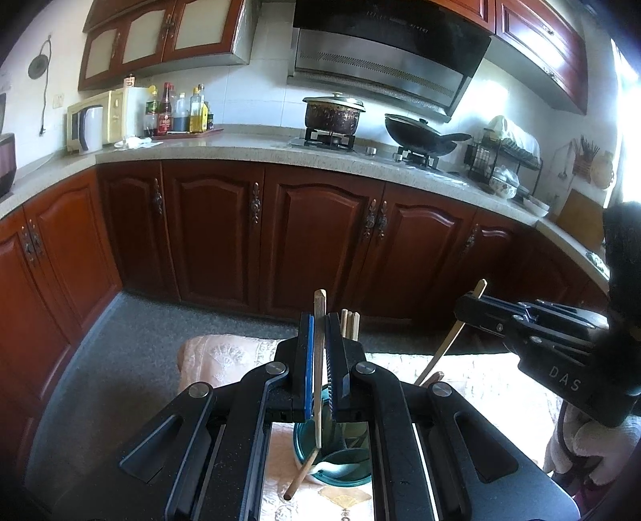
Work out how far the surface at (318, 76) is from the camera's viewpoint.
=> 96.6 centimeters
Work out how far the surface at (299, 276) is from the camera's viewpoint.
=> 97.9 centimeters
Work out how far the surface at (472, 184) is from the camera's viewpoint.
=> 90.1 centimeters
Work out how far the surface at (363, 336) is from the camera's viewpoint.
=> 116.4 centimeters
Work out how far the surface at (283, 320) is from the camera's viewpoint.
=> 112.8 centimeters
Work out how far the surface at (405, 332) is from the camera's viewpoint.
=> 120.8 centimeters
